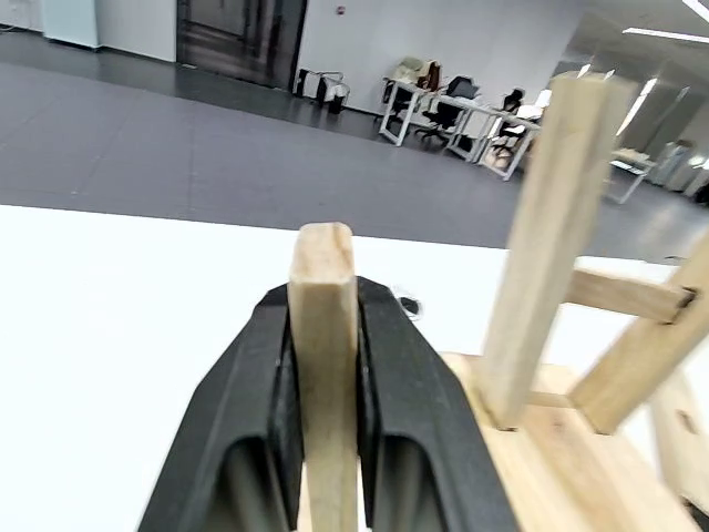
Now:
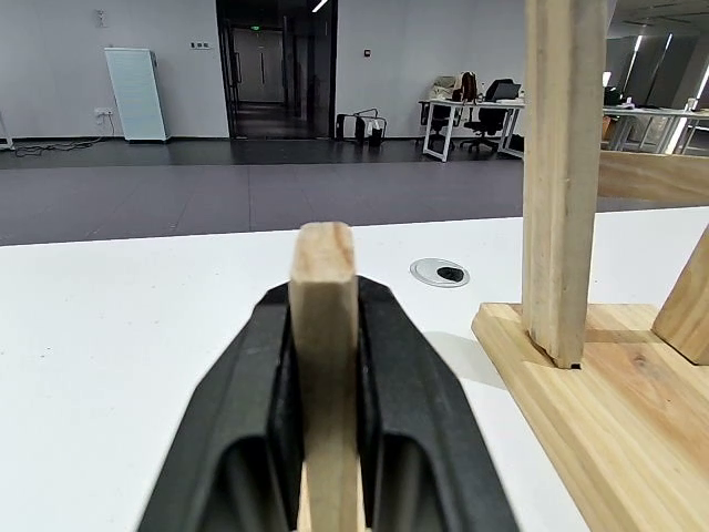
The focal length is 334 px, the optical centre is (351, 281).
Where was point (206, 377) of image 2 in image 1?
on the gripper
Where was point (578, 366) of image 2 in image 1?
[514, 429]
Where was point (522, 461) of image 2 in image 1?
hidden
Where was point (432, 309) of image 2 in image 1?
hidden
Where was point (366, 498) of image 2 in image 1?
on the gripper
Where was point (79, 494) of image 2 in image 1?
out of view
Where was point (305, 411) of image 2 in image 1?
on the gripper
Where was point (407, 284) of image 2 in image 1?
hidden
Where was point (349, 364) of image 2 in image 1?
on the gripper
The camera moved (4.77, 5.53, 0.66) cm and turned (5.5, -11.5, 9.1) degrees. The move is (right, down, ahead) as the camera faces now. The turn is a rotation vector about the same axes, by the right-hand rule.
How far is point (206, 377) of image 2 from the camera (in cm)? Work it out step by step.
In image 1: it moves with the camera, so can't triangulate
Depth ≈ 6.0 cm
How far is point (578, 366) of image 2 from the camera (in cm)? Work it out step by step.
In image 1: (514, 429)
Lens distortion: small
Without the rotation = (514, 429) rotated by (-5.5, 11.5, -9.1) degrees = (649, 455)
Parallax in y = 455 − 366 = 89 px
Pixels from centre = 455 − 281 = 174 px
Depth = (focal length × move down − pixels from centre × move ahead) ÷ parallax = (334 × 5.53 − 174 × 0.66) ÷ 89 = (1847.02 − 114.84) ÷ 89 = 1732.18 ÷ 89 = 19.5 cm
